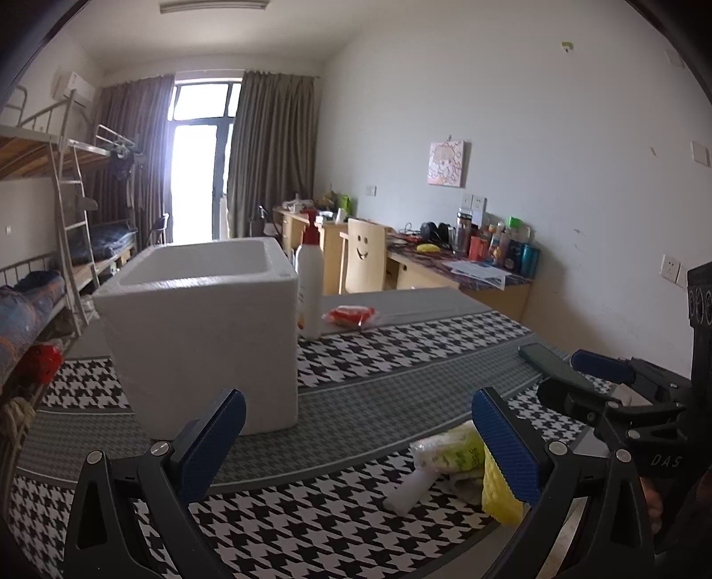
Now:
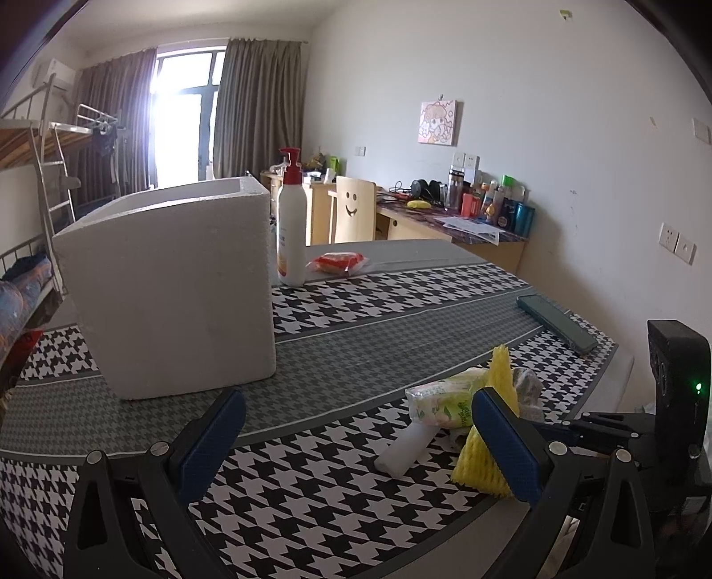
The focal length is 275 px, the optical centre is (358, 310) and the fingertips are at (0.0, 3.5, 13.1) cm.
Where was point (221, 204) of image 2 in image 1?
[255, 286]
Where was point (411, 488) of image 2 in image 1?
[413, 524]
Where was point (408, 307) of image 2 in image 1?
[415, 361]
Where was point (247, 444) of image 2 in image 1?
[273, 485]
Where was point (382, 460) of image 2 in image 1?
[390, 500]
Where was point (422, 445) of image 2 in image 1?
[424, 488]
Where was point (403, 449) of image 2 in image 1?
[408, 492]
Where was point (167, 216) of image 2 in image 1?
[204, 292]
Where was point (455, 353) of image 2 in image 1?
[457, 405]
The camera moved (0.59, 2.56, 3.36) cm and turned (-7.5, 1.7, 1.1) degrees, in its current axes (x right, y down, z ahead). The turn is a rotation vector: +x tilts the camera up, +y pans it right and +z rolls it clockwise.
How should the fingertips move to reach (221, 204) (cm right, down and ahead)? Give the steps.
Same point in image 1: (255, 286)
Lens distortion: too large to triangulate
Estimated depth ≈ 14.2 cm
Right of the camera ≈ -8.2 cm
Down from the camera ≈ -6.4 cm
From the fingertips = (right, down, depth) - fingertips = (-8.2, -6.4, 14.2) - (0.0, 3.5, 13.1) = (-8.2, -9.9, 1.1) cm
Between the fingers? no
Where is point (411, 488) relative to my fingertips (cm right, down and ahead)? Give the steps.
Same point in image 1: (413, 524)
Lens distortion: too large to triangulate
Estimated depth ≈ 15.6 cm
Right of the camera ≈ 3.6 cm
Down from the camera ≈ 12.1 cm
From the fingertips = (right, down, depth) - fingertips = (3.6, 12.1, 15.6) - (0.0, 3.5, 13.1) = (3.6, 8.6, 2.5) cm
Between the fingers? no
